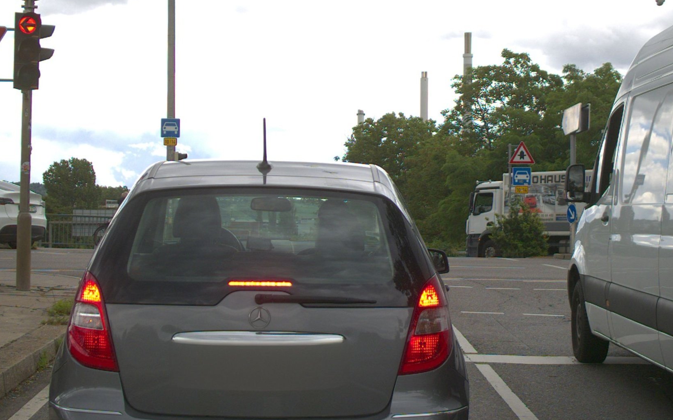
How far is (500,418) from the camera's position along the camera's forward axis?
8.81 m

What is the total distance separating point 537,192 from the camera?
45.2 meters

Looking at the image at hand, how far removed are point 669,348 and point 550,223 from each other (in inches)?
1456

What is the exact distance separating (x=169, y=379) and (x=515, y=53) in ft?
235

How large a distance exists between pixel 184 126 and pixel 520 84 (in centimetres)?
3703

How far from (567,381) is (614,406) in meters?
1.30

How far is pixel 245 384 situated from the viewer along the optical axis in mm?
5443

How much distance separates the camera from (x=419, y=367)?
5558mm

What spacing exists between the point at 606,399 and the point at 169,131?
34.9 m

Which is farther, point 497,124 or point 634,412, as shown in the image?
point 497,124

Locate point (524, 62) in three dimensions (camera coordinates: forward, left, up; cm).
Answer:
(7611, -1025, 796)

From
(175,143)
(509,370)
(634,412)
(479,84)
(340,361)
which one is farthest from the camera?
(479,84)

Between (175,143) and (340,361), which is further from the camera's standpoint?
(175,143)

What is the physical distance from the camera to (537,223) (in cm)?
4491

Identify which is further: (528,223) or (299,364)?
(528,223)

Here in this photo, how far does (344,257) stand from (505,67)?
6942 centimetres

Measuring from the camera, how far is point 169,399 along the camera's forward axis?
5495 millimetres

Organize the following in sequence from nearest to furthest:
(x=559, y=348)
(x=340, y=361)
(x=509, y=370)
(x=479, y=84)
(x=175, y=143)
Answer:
(x=340, y=361) → (x=509, y=370) → (x=559, y=348) → (x=175, y=143) → (x=479, y=84)

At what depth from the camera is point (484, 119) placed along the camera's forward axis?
249 ft

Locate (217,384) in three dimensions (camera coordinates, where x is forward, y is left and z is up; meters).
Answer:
(5.58, 0.47, -0.69)

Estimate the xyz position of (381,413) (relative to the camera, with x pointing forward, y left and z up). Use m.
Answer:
(5.51, -0.18, -0.80)

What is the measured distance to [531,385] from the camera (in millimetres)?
10334

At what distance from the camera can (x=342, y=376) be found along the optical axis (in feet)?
18.1
